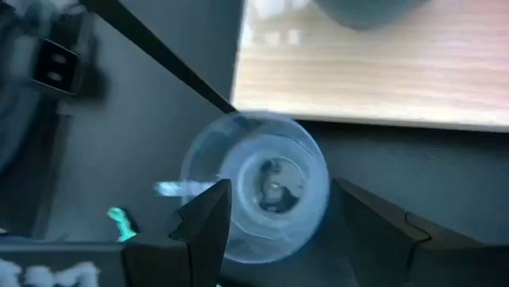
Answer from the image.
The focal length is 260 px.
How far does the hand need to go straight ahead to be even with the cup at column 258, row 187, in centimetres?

Around 7.6 cm to go.

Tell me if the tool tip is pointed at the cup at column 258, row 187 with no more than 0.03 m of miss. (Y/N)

N

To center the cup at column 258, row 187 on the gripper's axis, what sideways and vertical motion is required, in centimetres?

Shift 0.8 cm left and 4.4 cm down.

